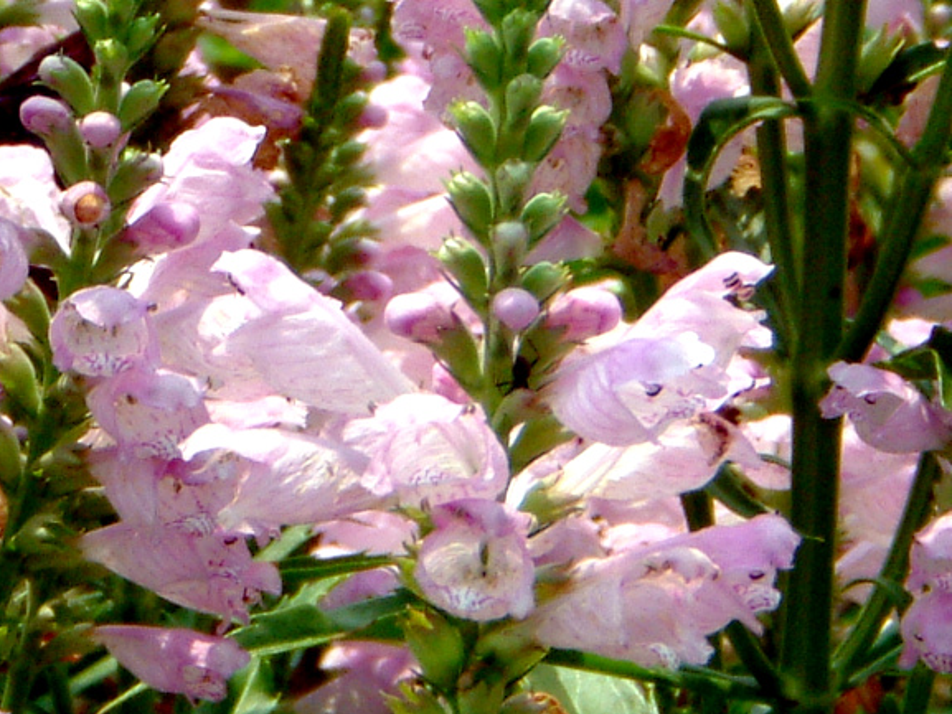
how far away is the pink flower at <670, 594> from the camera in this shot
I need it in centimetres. 27
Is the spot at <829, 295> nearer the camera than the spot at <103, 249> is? No
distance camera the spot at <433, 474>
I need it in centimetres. 25
